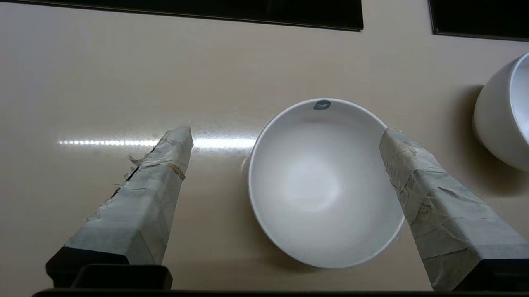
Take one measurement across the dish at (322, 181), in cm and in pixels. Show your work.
Real size: about 11.5 cm
Edge pixels: (308, 100), (337, 268)
Apparent size = sqrt((337 - 308)^2 + (268 - 100)^2) = 170 px
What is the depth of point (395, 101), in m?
0.279
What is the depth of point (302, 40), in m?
0.271
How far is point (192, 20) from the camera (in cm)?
25.3
